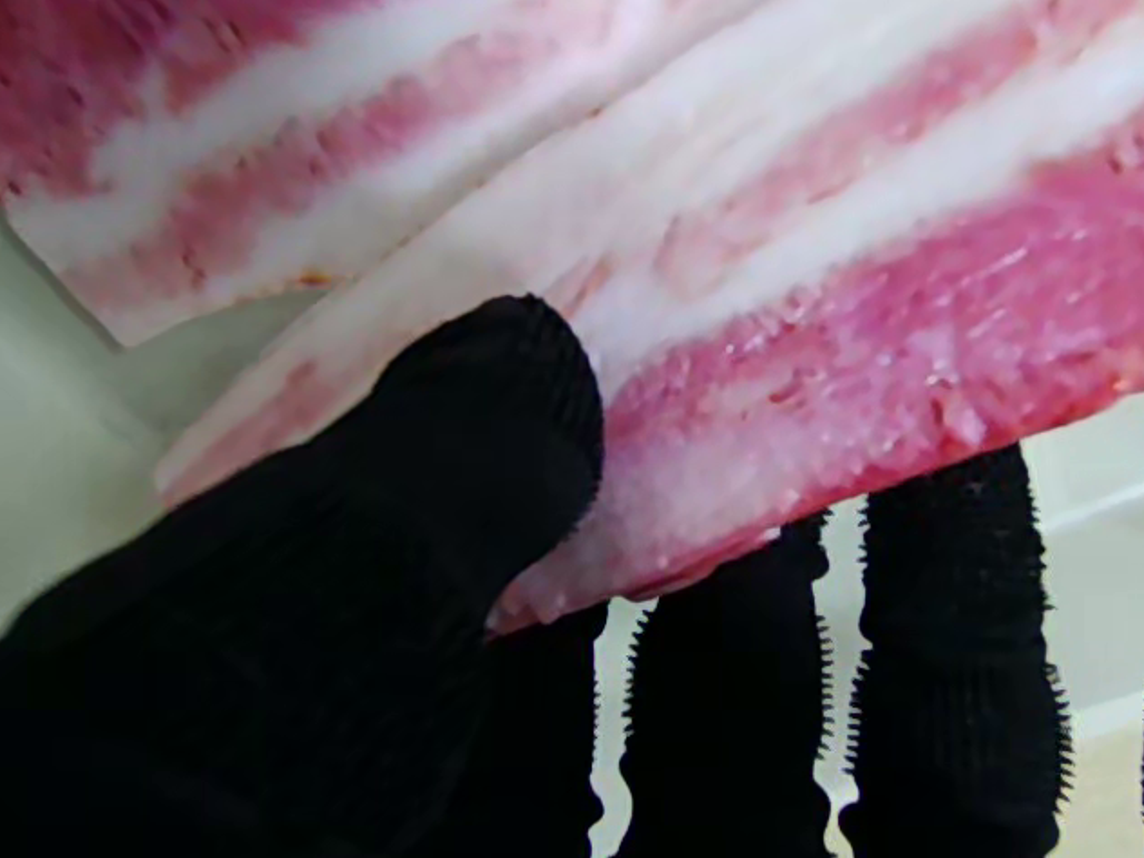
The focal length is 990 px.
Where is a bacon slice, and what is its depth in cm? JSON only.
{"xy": [916, 127], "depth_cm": 11.5}
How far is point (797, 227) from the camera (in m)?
0.12
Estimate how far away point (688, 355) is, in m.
0.12
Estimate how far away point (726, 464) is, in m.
0.11
